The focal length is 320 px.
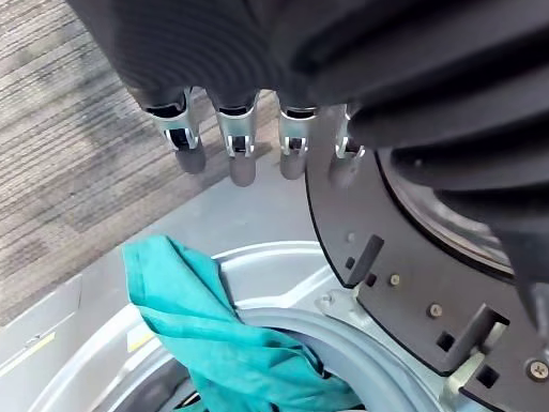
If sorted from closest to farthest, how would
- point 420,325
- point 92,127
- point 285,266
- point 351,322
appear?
point 420,325 → point 351,322 → point 285,266 → point 92,127

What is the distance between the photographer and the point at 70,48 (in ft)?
1.462

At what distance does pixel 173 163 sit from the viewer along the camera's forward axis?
553mm

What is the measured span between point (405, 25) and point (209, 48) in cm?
4.0

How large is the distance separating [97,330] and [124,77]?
37.4 centimetres

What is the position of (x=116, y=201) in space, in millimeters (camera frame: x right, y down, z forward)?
(-251, -6, 547)

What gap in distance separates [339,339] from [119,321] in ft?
0.826

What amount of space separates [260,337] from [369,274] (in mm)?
117

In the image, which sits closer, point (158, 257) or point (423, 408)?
point (423, 408)

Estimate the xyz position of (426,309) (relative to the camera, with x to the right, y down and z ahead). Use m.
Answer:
(0.093, 0.064, 0.189)

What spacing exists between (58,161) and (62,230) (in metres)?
0.112

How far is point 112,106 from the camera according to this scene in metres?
0.490

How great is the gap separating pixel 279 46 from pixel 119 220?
0.562m

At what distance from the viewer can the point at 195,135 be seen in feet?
0.479

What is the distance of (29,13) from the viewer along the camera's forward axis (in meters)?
0.418

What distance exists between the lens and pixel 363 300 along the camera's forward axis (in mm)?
228

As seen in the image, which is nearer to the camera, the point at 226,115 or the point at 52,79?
the point at 226,115

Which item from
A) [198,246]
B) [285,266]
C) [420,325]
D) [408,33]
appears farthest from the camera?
[198,246]

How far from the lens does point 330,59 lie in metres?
0.061

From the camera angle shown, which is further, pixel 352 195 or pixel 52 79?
pixel 52 79

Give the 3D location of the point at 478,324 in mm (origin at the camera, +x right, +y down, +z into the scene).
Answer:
(111, 65, 165)

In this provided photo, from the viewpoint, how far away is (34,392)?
357 millimetres

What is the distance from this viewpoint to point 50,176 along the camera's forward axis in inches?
19.67
